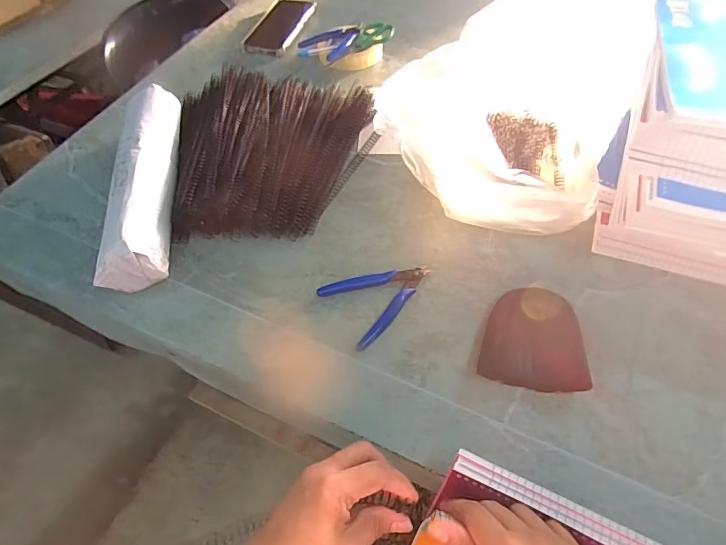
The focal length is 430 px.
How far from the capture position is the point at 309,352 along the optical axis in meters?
0.432

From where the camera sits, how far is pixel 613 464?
0.351 meters

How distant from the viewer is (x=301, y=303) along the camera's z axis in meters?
0.469

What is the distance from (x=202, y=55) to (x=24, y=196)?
1.250 feet

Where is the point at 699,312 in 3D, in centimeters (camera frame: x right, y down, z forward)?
(35.1, 4.2, 43.0)

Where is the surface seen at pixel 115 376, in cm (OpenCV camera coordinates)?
(-73.9, 31.5, 129.1)

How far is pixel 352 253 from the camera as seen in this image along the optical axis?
1.660 feet

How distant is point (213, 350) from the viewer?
17.44 inches

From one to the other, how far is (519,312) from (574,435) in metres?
0.121

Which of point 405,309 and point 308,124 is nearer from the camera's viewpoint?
point 405,309

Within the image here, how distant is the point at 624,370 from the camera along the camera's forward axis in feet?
1.304

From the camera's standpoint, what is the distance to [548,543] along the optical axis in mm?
254

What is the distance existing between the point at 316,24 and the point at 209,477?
116.2cm

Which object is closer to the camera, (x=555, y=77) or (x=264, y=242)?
(x=264, y=242)

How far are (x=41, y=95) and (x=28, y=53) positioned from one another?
0.480 feet

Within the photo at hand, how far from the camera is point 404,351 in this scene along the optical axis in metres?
0.428

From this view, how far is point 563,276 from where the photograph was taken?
0.469 meters

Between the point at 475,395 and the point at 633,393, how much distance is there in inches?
5.75

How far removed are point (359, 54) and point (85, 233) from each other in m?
0.500

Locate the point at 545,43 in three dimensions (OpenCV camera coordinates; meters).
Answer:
(0.241, -0.300, 0.573)

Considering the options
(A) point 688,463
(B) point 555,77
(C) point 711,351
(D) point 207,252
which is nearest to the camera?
(A) point 688,463

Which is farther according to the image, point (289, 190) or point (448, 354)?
point (289, 190)

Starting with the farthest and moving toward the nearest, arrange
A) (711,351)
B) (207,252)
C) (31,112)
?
(31,112), (207,252), (711,351)
